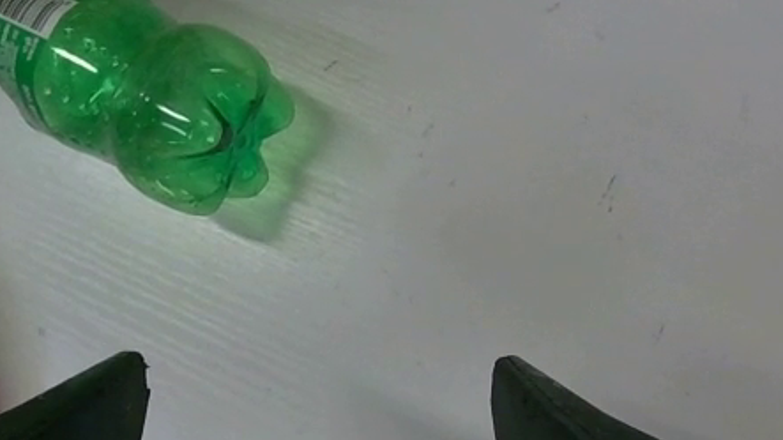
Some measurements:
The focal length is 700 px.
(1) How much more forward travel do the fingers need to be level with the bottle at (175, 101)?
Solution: The axial distance from the jaws to the bottle at (175, 101) is 9.9 cm.
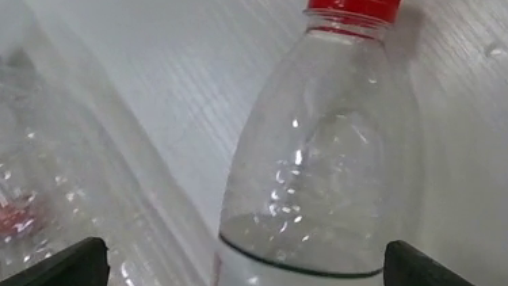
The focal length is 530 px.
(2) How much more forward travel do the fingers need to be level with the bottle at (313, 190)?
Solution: The axial distance from the jaws to the bottle at (313, 190) is 3.2 cm.
